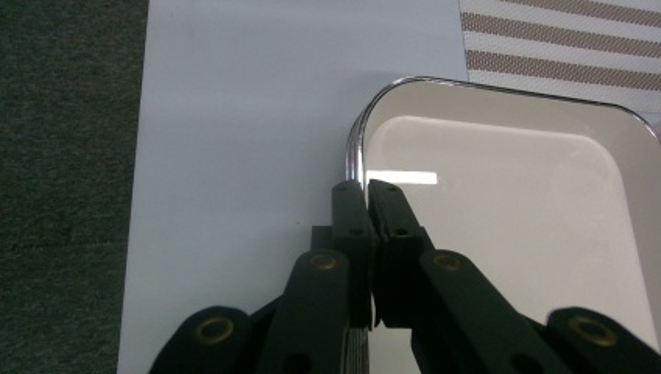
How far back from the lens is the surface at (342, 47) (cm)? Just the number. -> 15.9
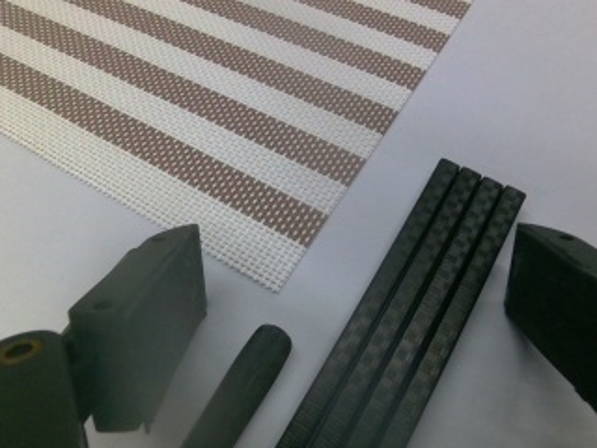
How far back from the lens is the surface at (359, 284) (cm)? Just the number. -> 10.4
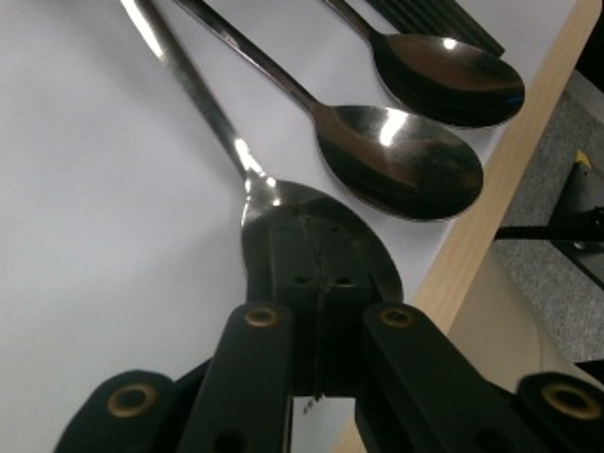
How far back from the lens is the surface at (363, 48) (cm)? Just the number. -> 14.7
